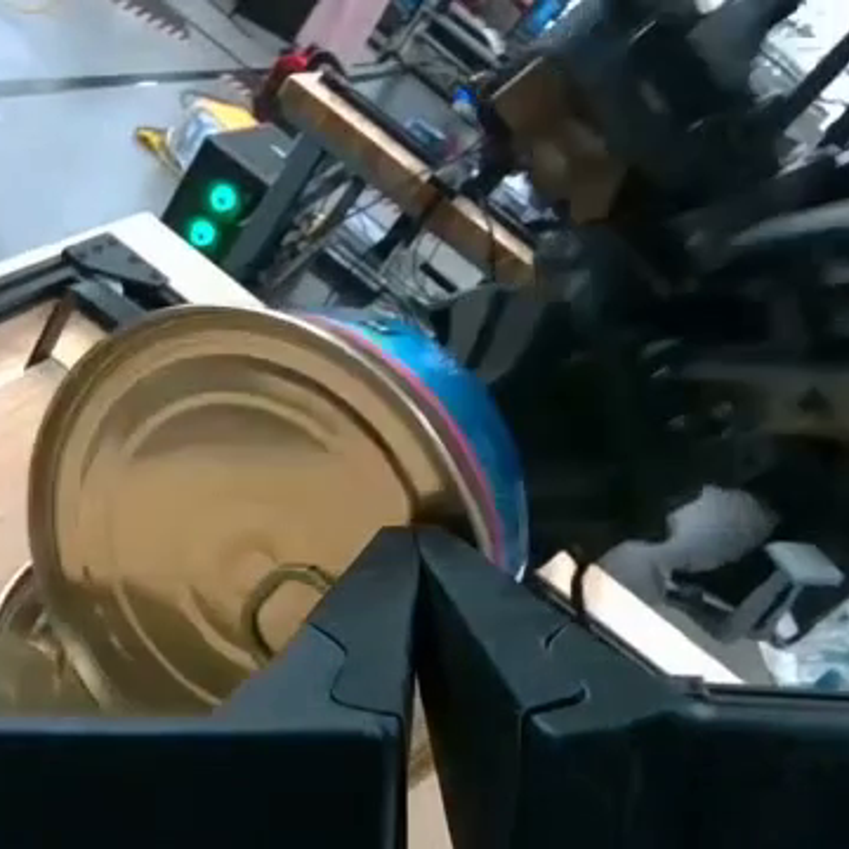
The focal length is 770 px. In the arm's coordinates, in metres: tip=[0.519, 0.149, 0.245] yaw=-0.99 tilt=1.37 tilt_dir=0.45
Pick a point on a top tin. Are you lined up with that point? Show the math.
Top tin: pixel (262, 531)
Spot straight below the gripper: below the image
Offset right in the image ≈ -0.017 m
Offset up in the image ≈ 0.014 m
Image right, in the arm's axes = (cos(yaw), sin(yaw)) = (cos(-0.99), sin(-0.99)) = (0.549, -0.836)
Image up, in the arm's axes = (-sin(yaw), cos(yaw)) = (0.836, 0.549)
Move = offset right * image right + offset up * image up = -0.017 * (0.549, -0.836) + 0.014 * (0.836, 0.549) = (0.002, 0.022) m
Goal = tip + move = (0.519, 0.149) + (0.002, 0.022) = (0.521, 0.171) m
Length of the move = sqrt(0.002^2 + 0.022^2) = 0.022 m
Lined up (within 0.02 m)? 0.022 >= 0.02, so no
